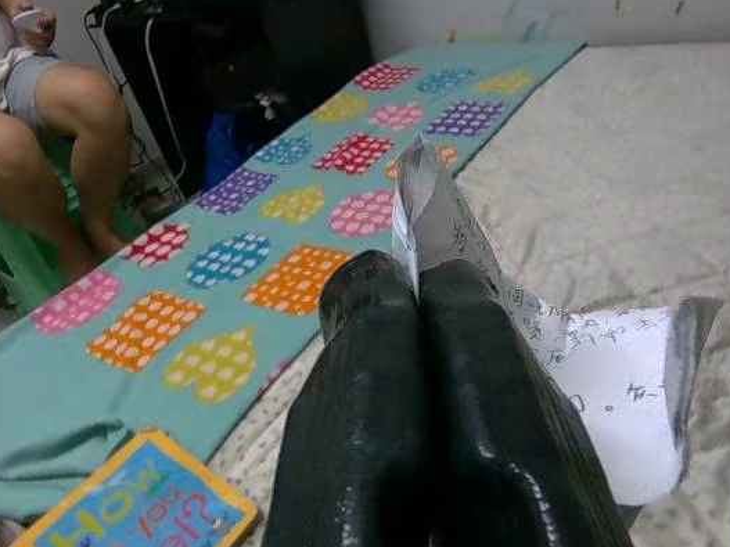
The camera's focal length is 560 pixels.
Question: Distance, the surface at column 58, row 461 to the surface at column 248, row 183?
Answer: roughly 59.4 cm

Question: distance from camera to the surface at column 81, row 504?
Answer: roughly 55.1 cm

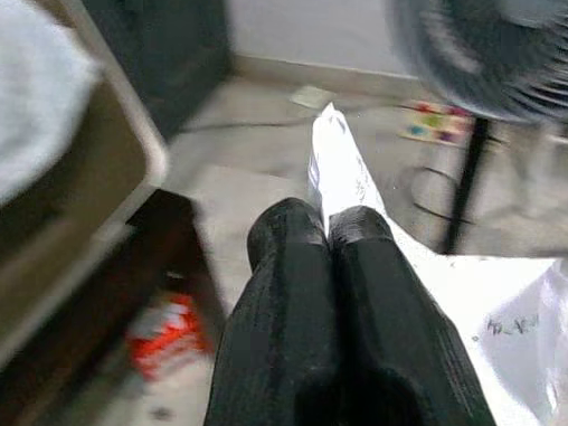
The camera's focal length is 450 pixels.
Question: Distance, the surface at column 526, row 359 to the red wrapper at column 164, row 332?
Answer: roughly 76.0 cm

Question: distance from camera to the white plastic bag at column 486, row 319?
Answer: roughly 11.7 cm

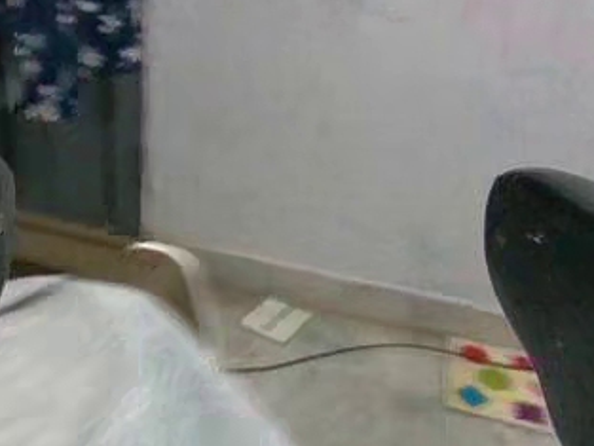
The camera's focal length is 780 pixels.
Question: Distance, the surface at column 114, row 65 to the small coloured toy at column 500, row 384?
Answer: roughly 81.6 cm

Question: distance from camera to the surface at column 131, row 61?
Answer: roughly 113.0 cm

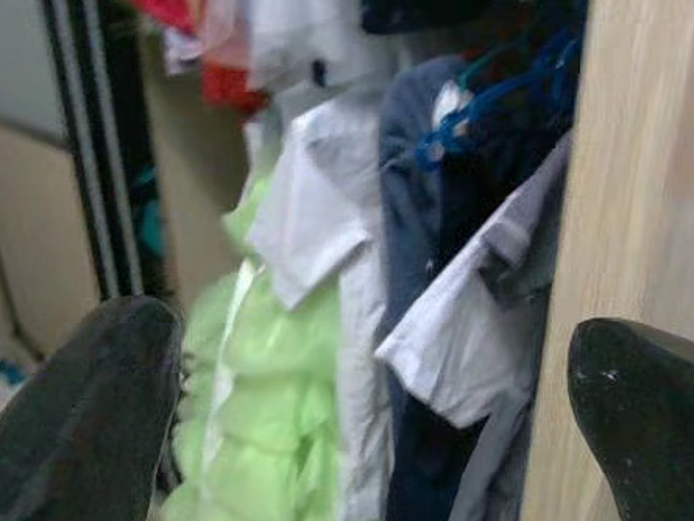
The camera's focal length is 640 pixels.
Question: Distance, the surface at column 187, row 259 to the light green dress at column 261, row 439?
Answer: roughly 34.7 cm

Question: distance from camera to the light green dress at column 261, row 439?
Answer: roughly 70.2 cm

